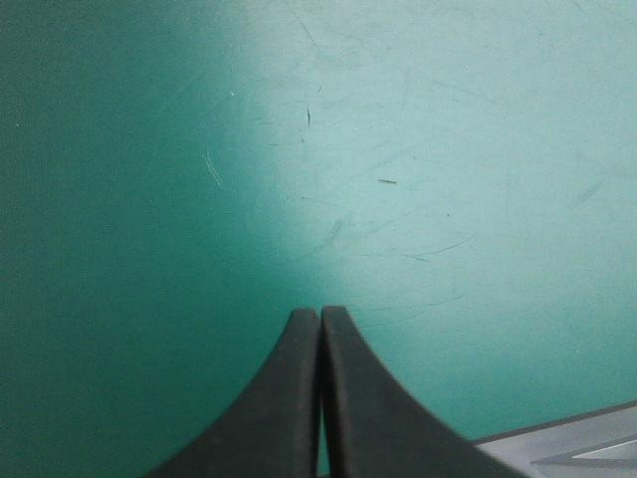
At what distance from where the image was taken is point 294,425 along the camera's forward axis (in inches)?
2.77

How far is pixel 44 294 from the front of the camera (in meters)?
0.23

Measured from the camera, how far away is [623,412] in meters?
0.23

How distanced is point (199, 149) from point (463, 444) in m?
0.20

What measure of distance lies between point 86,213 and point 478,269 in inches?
7.49

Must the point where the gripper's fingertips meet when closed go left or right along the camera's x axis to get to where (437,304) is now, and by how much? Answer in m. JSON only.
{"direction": "right", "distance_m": 0.057}

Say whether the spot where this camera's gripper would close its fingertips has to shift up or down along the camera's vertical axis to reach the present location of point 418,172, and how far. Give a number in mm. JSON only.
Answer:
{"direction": "up", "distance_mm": 52}

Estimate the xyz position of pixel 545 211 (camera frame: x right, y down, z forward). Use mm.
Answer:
(112, -1, 241)

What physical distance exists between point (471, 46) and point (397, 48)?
0.04 metres

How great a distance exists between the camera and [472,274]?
237 millimetres

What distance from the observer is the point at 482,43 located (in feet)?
0.82

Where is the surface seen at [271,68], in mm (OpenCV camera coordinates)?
(-22, -73, 247)

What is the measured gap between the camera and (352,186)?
24.1 centimetres

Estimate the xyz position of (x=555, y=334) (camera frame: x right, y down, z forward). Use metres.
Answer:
(0.114, 0.057, 0.235)

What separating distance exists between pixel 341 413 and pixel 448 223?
17.8cm

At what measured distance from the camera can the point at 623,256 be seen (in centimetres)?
23.9

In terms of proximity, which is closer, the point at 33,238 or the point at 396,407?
the point at 396,407

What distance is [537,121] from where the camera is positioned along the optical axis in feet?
0.81

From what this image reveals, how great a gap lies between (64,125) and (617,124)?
27.1cm

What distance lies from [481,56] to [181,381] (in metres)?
0.21

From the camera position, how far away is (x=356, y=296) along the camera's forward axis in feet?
0.77

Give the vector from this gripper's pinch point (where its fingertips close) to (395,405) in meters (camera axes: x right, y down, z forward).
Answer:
(0.011, -0.002, -0.045)

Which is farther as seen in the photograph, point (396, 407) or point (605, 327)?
point (605, 327)

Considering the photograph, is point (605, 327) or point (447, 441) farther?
point (605, 327)

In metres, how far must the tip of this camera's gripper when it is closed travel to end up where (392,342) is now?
0.12
